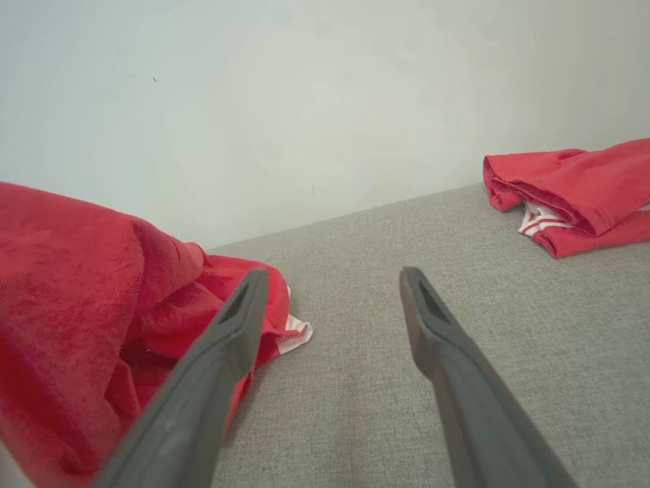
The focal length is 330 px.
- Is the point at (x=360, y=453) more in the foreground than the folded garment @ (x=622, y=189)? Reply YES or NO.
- YES
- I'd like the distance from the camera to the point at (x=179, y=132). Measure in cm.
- ~59.3cm
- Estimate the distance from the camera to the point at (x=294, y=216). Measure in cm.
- ~63.1cm
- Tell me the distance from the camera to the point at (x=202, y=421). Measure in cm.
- ~6.4cm
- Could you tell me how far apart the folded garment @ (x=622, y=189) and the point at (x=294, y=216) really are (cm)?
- ~48.9cm
